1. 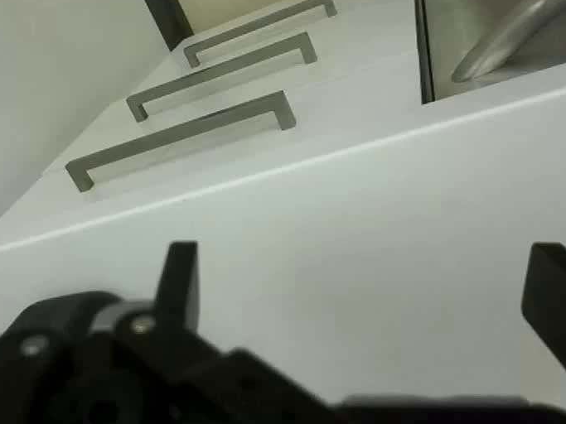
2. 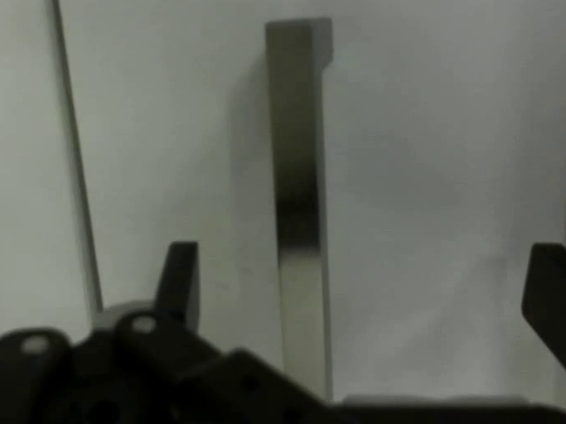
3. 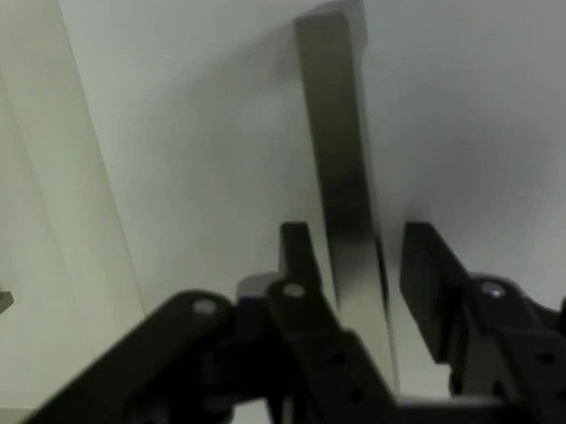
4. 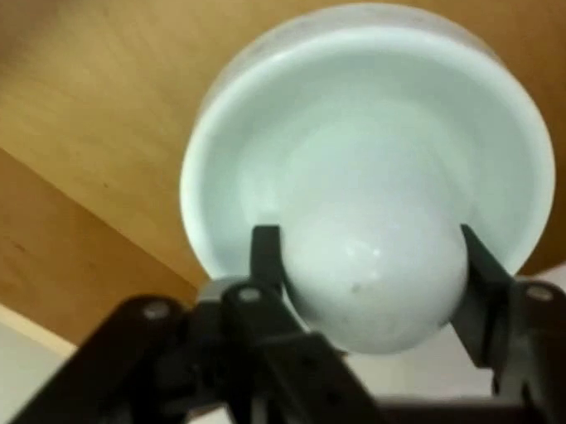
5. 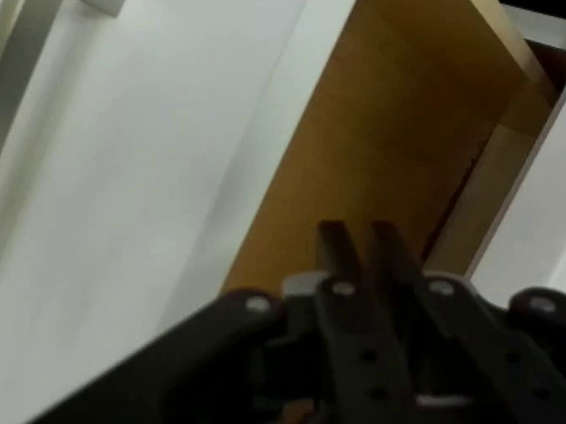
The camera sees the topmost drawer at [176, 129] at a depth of 0.173 m.
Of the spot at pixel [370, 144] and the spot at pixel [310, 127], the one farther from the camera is the spot at pixel [370, 144].
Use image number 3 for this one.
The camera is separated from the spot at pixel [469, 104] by 0.157 m.
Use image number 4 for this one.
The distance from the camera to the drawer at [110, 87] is 0.307 m.
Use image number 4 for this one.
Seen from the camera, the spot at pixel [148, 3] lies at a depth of 0.277 m.
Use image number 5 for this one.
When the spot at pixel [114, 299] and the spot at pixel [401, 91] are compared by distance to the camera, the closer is the spot at pixel [114, 299].
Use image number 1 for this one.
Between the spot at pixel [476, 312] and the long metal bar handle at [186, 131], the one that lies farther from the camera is the long metal bar handle at [186, 131].
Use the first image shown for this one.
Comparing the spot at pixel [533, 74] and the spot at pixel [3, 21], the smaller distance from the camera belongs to the spot at pixel [533, 74].
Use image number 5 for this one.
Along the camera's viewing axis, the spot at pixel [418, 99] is 0.487 m out.
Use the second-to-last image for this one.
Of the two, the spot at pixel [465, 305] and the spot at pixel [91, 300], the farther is the spot at pixel [91, 300].
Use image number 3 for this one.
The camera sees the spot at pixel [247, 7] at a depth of 0.159 m.
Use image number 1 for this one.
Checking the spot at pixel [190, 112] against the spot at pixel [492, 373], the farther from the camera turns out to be the spot at pixel [190, 112].
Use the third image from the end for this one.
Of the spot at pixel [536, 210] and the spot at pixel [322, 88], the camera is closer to the spot at pixel [322, 88].
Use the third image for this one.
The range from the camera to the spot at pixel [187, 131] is 0.177 m.
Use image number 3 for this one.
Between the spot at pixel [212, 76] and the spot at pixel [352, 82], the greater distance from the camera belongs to the spot at pixel [212, 76].
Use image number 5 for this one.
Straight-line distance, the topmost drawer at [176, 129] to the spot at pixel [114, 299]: 0.053 m.
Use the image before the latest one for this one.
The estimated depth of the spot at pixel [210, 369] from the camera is 0.118 m.
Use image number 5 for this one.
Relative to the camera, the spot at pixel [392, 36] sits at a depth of 0.416 m.
